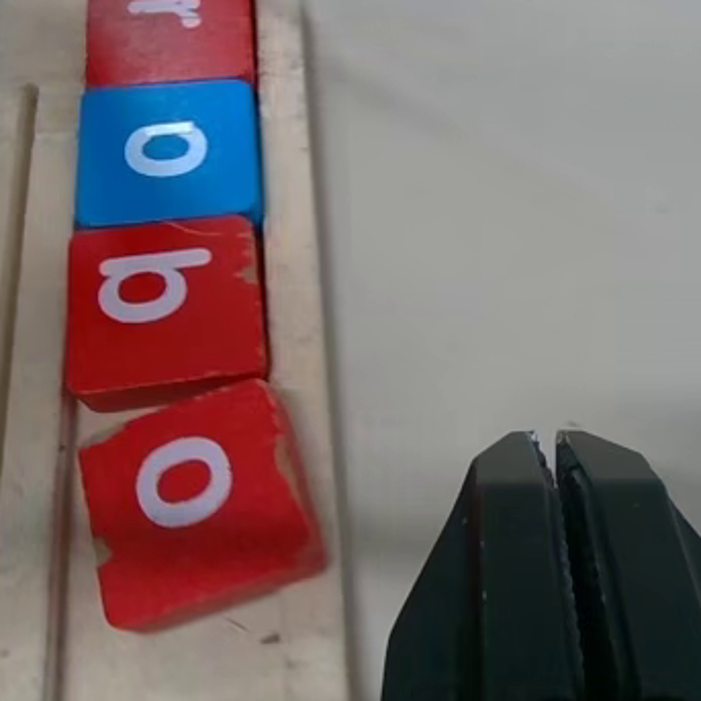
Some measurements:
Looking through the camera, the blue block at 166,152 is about 5.8 in away.
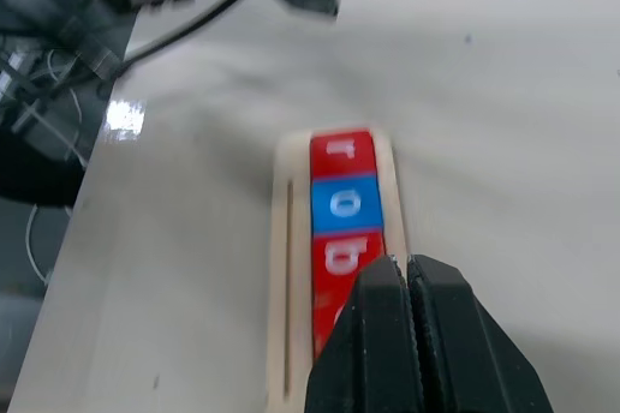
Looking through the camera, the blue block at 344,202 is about 8.6 in away.
